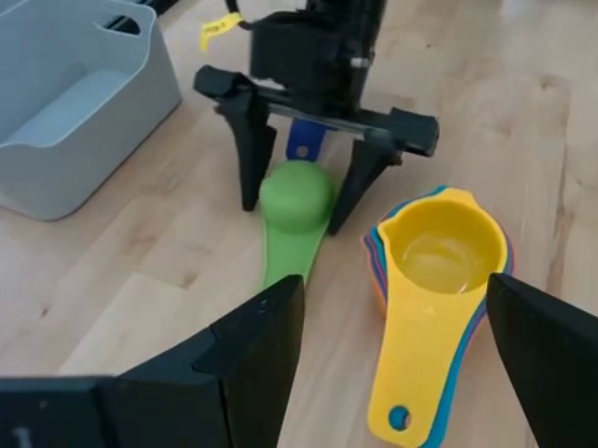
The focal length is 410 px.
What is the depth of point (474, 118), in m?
0.377
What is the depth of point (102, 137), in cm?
32.4
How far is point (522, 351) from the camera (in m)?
0.088
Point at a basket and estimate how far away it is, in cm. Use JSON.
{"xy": [51, 101], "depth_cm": 40.1}
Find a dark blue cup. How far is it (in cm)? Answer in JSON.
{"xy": [305, 137], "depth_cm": 35.4}
